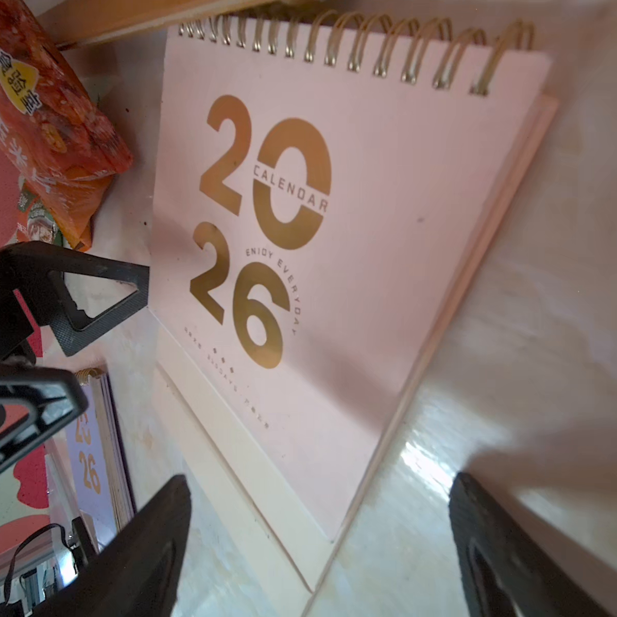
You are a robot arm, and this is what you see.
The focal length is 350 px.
Distance from the claw tips to the orange snack packet at <23, 95> is estimated at 9.8 inches.
